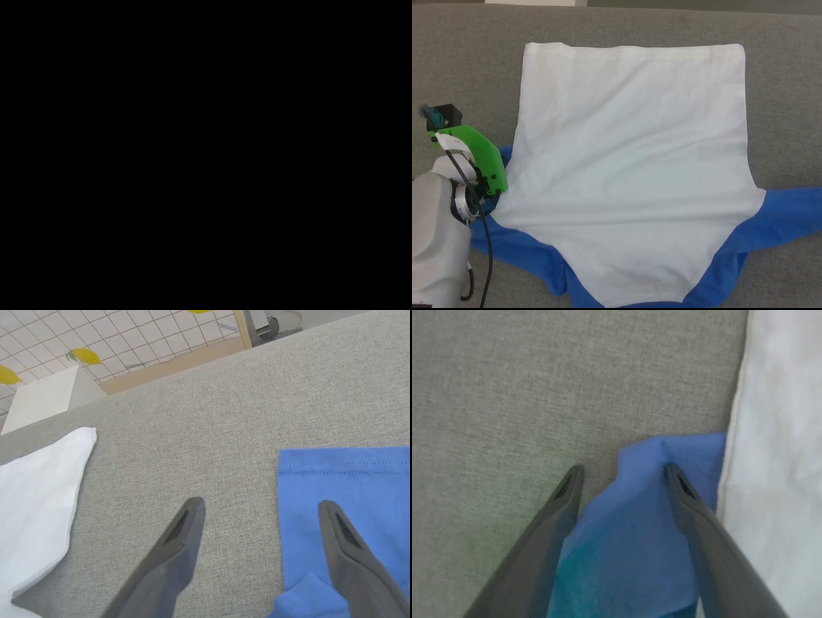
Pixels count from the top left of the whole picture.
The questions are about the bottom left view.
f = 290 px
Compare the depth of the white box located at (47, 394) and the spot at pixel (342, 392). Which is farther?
the white box located at (47, 394)
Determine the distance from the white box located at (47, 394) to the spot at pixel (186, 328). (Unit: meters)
~0.425 m
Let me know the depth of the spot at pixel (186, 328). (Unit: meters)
~0.797 m
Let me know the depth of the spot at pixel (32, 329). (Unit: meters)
~0.800 m
